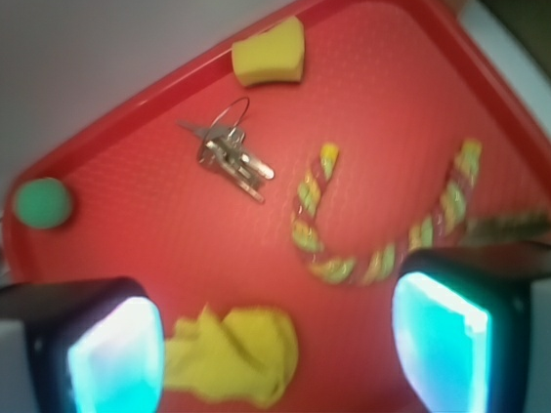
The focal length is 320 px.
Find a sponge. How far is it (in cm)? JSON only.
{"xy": [270, 53], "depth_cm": 23.2}
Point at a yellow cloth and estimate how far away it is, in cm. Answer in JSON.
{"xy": [234, 353], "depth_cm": 18.2}
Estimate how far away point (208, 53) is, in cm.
25.6
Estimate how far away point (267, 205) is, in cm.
24.1
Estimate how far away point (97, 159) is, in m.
0.268
